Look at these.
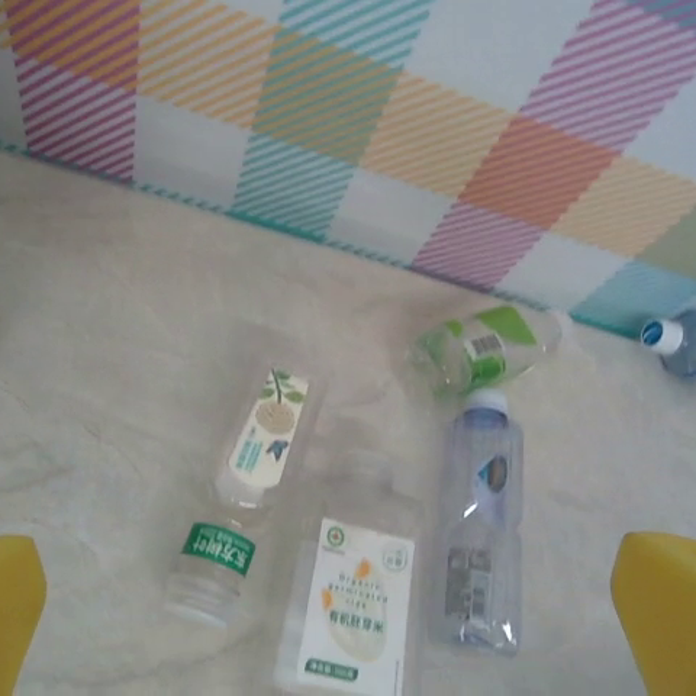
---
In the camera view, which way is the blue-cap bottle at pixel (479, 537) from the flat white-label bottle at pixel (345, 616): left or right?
Right.
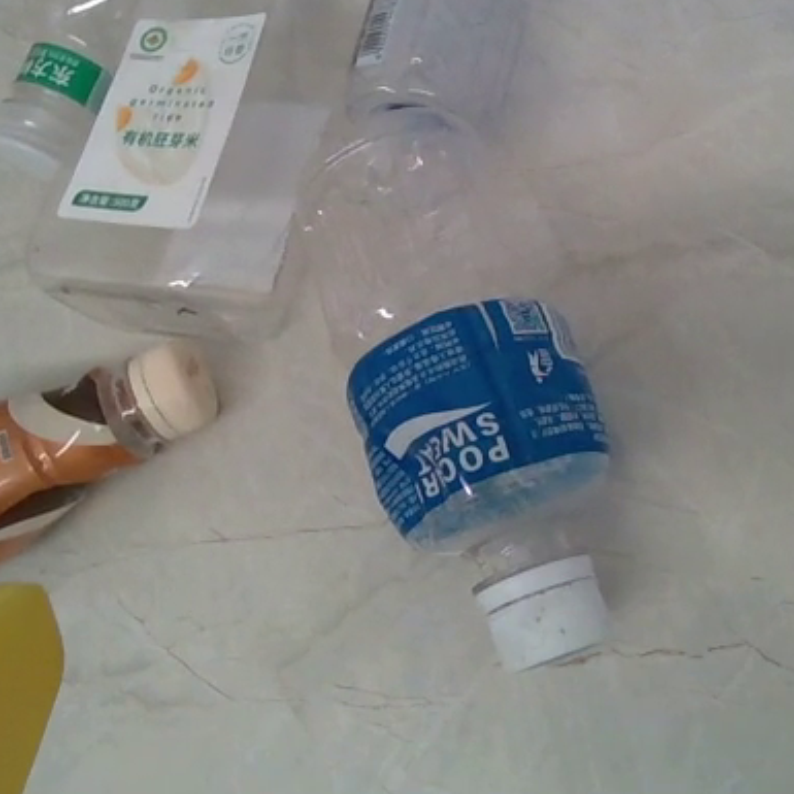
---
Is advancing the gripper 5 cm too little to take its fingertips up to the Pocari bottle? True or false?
True.
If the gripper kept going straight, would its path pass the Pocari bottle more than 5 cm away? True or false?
False.
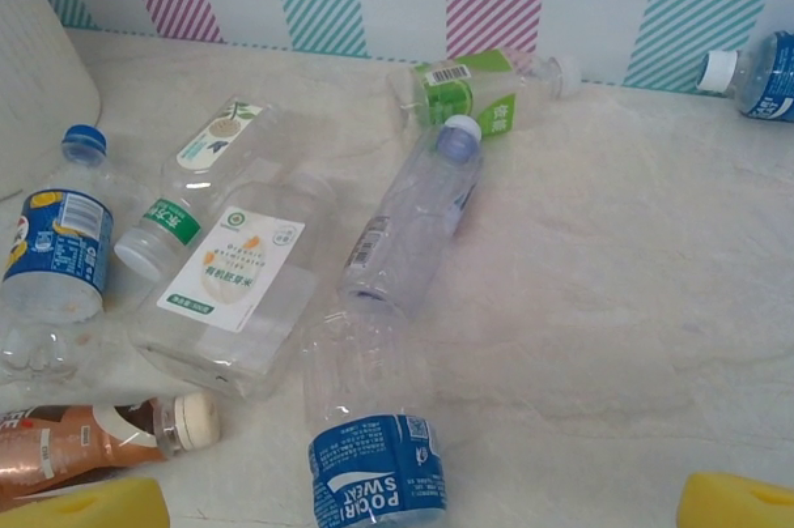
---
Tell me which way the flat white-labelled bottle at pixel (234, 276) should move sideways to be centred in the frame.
Right.
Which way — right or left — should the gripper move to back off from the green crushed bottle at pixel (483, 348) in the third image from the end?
Left.
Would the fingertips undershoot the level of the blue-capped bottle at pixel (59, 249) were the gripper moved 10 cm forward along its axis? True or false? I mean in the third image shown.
True.
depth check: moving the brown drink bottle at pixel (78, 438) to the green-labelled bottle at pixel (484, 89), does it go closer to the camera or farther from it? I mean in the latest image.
Farther.
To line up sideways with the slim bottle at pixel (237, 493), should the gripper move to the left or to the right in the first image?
Left.
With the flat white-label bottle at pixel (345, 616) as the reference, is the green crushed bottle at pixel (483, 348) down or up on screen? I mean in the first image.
Up.
